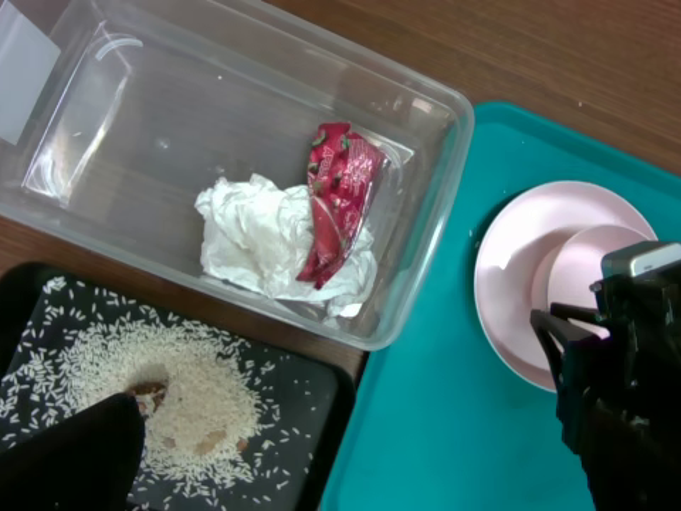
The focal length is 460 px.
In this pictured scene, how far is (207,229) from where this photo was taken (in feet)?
1.115

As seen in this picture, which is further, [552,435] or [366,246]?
[552,435]

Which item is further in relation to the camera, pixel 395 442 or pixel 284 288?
pixel 395 442

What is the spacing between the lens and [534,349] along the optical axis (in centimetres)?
40.0

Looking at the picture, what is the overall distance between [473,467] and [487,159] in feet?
0.894

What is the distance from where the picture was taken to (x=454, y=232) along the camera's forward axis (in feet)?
1.330

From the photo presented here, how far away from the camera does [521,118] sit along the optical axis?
408mm

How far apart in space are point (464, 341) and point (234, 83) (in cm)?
29.7

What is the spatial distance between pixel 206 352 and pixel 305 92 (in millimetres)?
232

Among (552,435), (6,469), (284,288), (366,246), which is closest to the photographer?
(6,469)

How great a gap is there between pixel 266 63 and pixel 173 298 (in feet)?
0.681

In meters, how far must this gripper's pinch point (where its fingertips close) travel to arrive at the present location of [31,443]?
0.056

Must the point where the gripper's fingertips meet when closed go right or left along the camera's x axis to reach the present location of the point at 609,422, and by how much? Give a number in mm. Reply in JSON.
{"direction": "right", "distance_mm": 47}

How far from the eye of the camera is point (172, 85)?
39.2 centimetres

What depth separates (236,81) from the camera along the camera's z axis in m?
0.396

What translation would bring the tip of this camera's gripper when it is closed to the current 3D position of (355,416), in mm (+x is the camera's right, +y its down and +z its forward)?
(9, 100, 289)

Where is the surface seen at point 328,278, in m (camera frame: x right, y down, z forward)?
(-0.009, 0.018, 0.349)

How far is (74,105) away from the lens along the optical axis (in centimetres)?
37.9

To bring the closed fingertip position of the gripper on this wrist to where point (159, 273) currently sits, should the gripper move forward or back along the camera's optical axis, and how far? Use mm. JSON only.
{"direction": "forward", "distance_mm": 209}

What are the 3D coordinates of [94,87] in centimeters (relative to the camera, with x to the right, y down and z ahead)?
(-20.0, -13.7, 38.4)

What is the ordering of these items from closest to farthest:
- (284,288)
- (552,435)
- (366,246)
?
(284,288)
(366,246)
(552,435)

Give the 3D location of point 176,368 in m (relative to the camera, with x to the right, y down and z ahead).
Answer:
(-0.130, 0.090, 0.374)

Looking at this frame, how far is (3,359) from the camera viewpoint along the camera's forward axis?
1.191 feet

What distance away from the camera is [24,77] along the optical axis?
0.337 meters

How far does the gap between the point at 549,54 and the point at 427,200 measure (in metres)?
0.214

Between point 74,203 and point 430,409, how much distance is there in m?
0.339

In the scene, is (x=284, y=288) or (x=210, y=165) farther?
(x=210, y=165)
